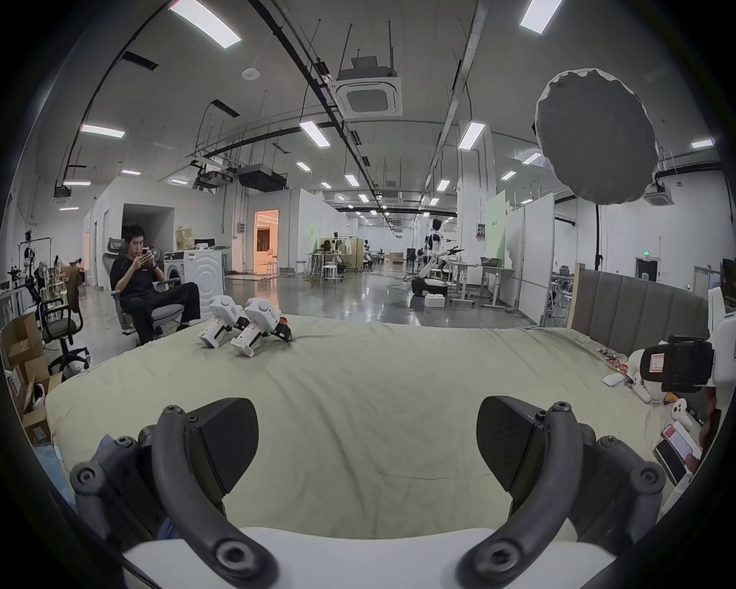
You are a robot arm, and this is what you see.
Q: quick q: the spot at (478, 241) farther from cam than the spot at (541, 282)? True or false?
A: True.
Q: How far would I have to move to get from the spot at (462, 413) to the spot at (311, 131) in a straight line? Measure in cm. Answer in a sentence.
A: I get 499 cm.
Q: In this picture, how far from the camera is the spot at (224, 236)? Measure in cm. Answer in a sentence.
A: The spot at (224, 236) sits about 603 cm away.
Q: Tell me the distance from the viewpoint to the spot at (462, 413). Measure in cm. Answer in a sentence.
A: I'd say 40 cm.
Q: Now determine: the spot at (231, 190) or the spot at (311, 131), which is farther from the camera? Answer in a sentence.
A: The spot at (231, 190) sits farther back.
